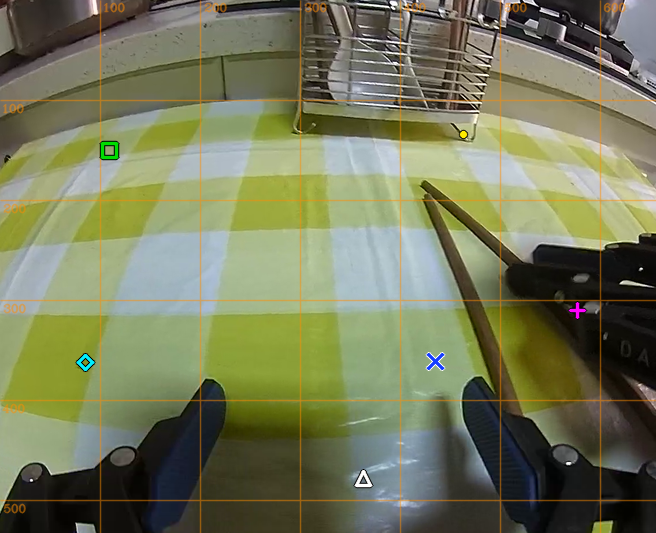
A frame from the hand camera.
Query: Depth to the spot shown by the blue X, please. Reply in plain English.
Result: Close to 142 mm.
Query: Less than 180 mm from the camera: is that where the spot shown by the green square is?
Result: no
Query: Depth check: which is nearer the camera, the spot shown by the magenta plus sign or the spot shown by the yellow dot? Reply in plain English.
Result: That would be the spot shown by the magenta plus sign.
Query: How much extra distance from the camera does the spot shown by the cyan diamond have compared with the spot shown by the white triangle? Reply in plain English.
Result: Around 25 mm deeper.
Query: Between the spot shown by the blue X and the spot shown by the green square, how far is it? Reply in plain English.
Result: Just about 322 mm.
